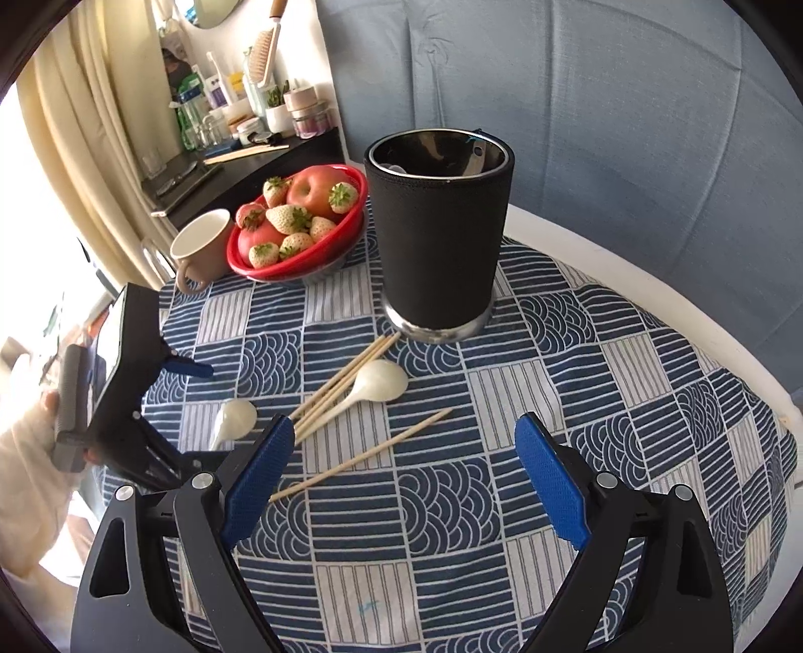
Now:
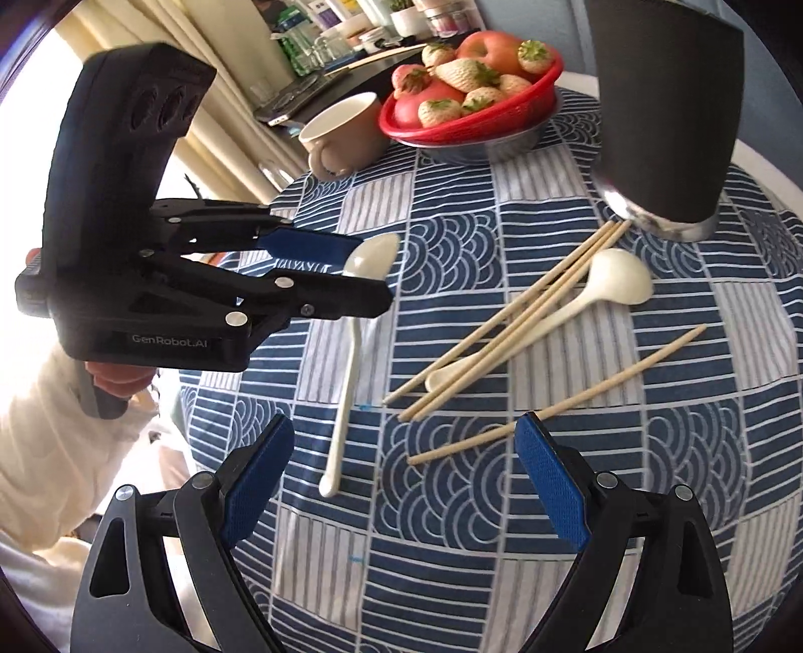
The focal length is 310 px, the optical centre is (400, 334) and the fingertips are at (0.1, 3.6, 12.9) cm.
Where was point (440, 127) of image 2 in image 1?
[262, 270]
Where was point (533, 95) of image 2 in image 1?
[336, 235]
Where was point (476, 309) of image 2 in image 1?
[282, 408]
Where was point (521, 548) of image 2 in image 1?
[326, 558]
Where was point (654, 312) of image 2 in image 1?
[406, 403]
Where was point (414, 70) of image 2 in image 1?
[251, 213]
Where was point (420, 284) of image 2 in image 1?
[249, 389]
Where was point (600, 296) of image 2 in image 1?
[361, 397]
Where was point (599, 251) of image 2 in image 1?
[368, 362]
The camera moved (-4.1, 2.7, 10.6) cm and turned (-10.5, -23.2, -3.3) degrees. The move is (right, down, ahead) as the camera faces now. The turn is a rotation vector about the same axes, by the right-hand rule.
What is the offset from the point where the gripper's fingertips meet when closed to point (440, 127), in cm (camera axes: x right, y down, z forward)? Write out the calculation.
In image 1: (262, 270)
Lens distortion: too large to triangulate
Depth ≈ 18.0 cm
Right of the camera ≈ 2.8 cm
Down from the camera ≈ -14.4 cm
Offset = (right, down, depth) − fingertips = (2.8, -14.4, 18.0) − (0.1, 3.6, 12.9) = (2.7, -18.0, 5.1) cm
Between the fingers? no
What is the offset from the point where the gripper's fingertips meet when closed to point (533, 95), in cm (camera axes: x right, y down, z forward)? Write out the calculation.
In image 1: (336, 235)
Lens distortion: too large to triangulate
Depth ≈ 14.7 cm
Right of the camera ≈ 8.9 cm
Down from the camera ≈ -16.1 cm
Offset = (right, down, depth) − fingertips = (8.9, -16.1, 14.7) − (0.1, 3.6, 12.9) = (8.8, -19.7, 1.8) cm
Between the fingers? no
